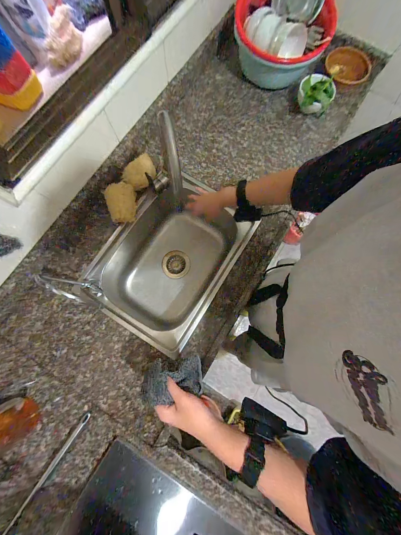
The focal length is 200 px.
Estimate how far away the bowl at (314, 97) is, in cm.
65.6
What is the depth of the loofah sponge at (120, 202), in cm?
58.5
